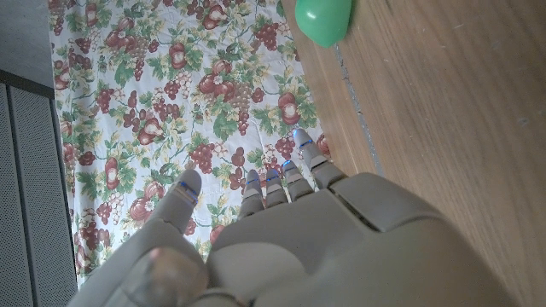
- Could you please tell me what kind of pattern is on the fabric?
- The fabric has a print of red fruit, such as grapes, with green leaves on a white background.
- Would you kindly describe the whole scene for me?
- A grey robotic hand reaches in from the bottom of the view, over a printed cloth and a brown wood-grain surface. A shiny, rounded green object is partly visible at the top edge, with a thin line running down the wood below it. A dark grey panel with a perforated look is on the left.
- How far is the fruit-print cloth at column 171, row 95 from where the picture was taken, in meters? Format: JSON
- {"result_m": 0.637}
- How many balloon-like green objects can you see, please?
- There is one balloon-like green object, at the top of the photo.
